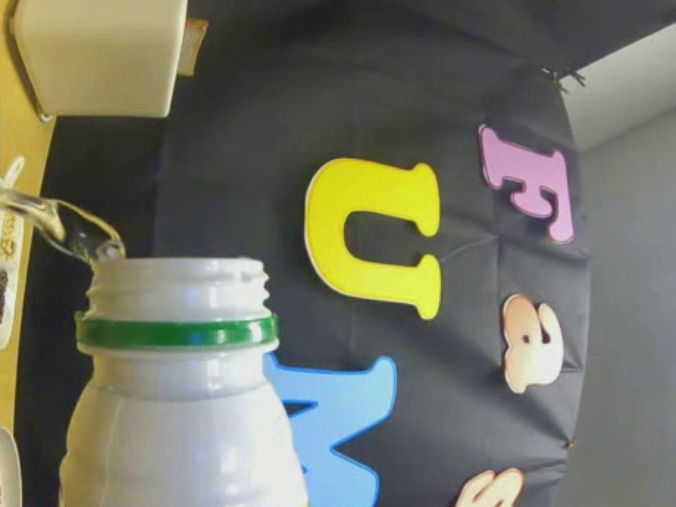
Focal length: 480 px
Prompt: Estimate the distance between the camera and the white bottle located at (181, 490).
a. 3.0 centimeters
b. 7.1 centimeters
c. 4.6 centimeters
Response: b

Prompt: Give me the range from the camera to the cream toaster located at (100, 41).
a. 20.3 centimeters
b. 39.3 centimeters
c. 10.5 centimeters
Response: b

Prompt: Find the depth of the spot at pixel (459, 241).
a. 112.1 centimeters
b. 195.1 centimeters
Response: a

